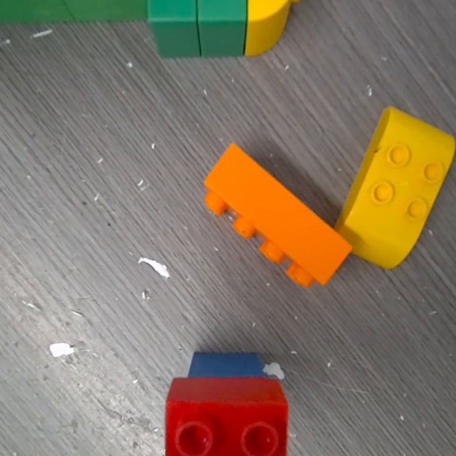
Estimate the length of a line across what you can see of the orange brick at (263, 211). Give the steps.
True size ≈ 6.2 cm
Opposite edges: (213, 169), (334, 272)
Size in pixels = sqrt((334 - 213)^2 + (272 - 169)^2) = 159 px
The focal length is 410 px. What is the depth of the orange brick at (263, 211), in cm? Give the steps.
Depth = focal length * true size / size in pixels = 410 * 6.2 / 159 = 16.0 cm
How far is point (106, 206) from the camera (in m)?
0.195
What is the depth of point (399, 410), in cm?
20.2
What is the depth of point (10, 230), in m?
0.196
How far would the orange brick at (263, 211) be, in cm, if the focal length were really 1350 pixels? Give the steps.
Depth = focal length * true size / size in pixels = 1350 * 6.2 / 159 = 52.6 cm
